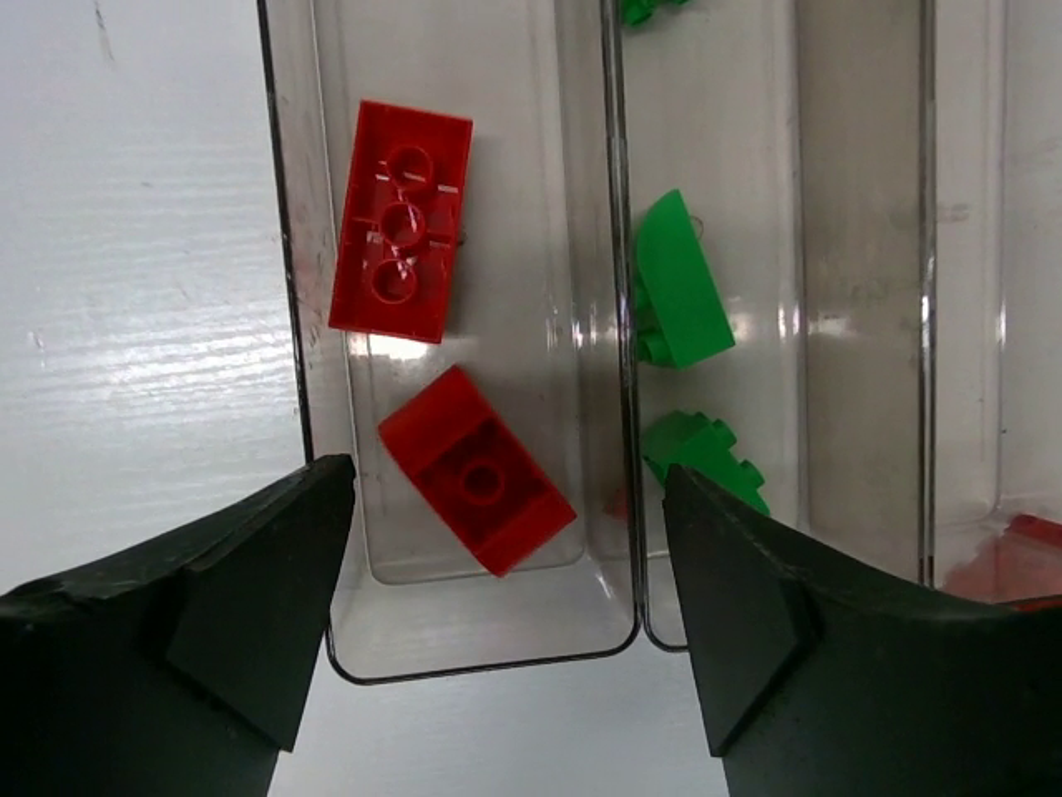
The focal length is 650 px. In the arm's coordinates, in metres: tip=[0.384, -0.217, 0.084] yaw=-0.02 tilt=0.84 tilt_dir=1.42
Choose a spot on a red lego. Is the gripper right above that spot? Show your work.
Red lego: at (448, 440)
Going straight down, the gripper lands at: (488, 453)
Gap right in the picture ≈ -0.012 m
Gap up in the picture ≈ 0.005 m
Picture right, in the arm's axes = (cos(yaw), sin(yaw)) = (cos(-0.02), sin(-0.02)) = (1.000, -0.020)
Picture up, in the arm's axes = (-sin(yaw), cos(yaw)) = (0.020, 1.000)
Move = gap right * picture right + gap up * picture up = -0.012 * (1.000, -0.020) + 0.005 * (0.020, 1.000) = (-0.012, 0.005) m
New position = tip + move = (0.384, -0.217) + (-0.012, 0.005) = (0.372, -0.212) m
Distance to move = sqrt((-0.012)^2 + 0.005^2) = 0.013 m
Lined up (within 0.02 m)? 0.013 < 0.02, so yes
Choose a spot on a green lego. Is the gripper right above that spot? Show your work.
Green lego: at (681, 316)
Going straight down, the gripper lands at: (488, 453)
Gap right in the picture ≈ 0.052 m
Gap up in the picture ≈ 0.041 m
Picture right, in the arm's axes = (cos(yaw), sin(yaw)) = (cos(-0.02), sin(-0.02)) = (1.000, -0.020)
Picture up, in the arm's axes = (-sin(yaw), cos(yaw)) = (0.020, 1.000)
Move = gap right * picture right + gap up * picture up = 0.052 * (1.000, -0.020) + 0.041 * (0.020, 1.000) = (0.053, 0.040) m
New position = tip + move = (0.384, -0.217) + (0.053, 0.040) = (0.437, -0.177) m
Distance to move = sqrt(0.053^2 + 0.040^2) = 0.066 m
Lined up (within 0.02 m)? 0.066 >= 0.02, so no
